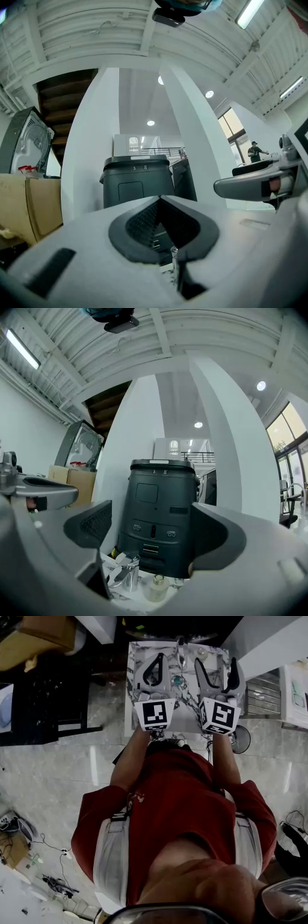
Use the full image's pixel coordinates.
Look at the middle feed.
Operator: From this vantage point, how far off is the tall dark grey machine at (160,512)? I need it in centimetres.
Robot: 54.5 centimetres
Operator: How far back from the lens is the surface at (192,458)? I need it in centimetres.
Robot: 523.2 centimetres
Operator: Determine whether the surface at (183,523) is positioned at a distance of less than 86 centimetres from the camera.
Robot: yes
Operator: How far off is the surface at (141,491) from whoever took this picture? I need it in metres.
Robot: 0.620 metres
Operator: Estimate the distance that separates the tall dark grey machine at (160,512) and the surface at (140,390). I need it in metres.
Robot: 1.588 metres
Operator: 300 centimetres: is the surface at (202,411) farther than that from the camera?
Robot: yes
